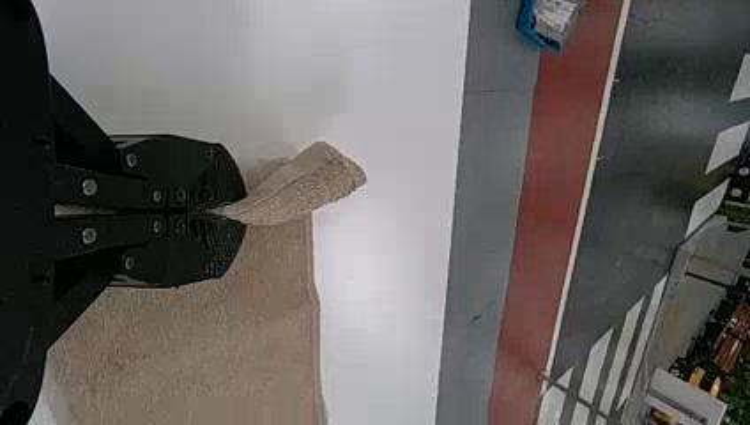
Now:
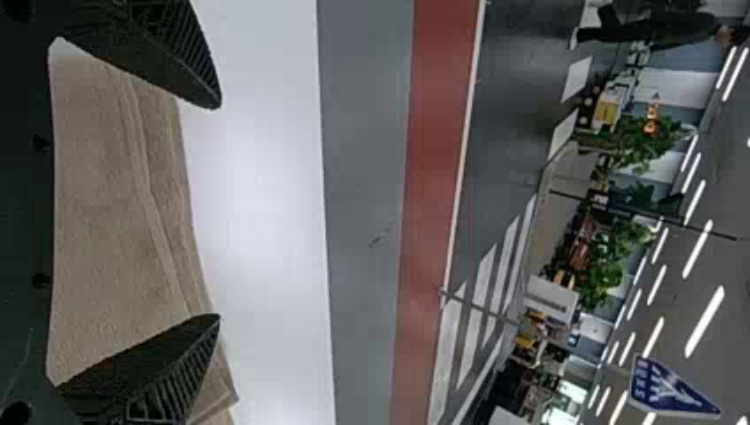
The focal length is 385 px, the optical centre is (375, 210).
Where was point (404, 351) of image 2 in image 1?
out of view
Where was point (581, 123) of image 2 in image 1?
[732, 195]
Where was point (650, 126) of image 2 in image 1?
out of view
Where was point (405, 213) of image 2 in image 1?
[509, 291]
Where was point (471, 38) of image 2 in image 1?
[594, 116]
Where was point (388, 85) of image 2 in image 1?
[501, 168]
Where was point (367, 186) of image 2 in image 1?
[471, 264]
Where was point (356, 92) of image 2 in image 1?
[469, 176]
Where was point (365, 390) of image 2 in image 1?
out of view
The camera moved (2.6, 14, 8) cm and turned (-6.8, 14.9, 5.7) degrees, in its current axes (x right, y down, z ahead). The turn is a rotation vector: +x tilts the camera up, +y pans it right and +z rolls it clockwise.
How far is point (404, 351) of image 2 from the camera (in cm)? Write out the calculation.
Match in image 1: out of view, so can't triangulate
Estimated depth: about 321.7 cm
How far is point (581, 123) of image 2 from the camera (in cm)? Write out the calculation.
Match in image 1: (732, 195)
Lens distortion: small
Corrected for the turn = (732, 195) rotated by (6.8, -14.9, -5.7) degrees = (578, 130)
Parallax in y = 130 - 123 = 7 px, too small to triangulate
Estimated depth: about 788.0 cm
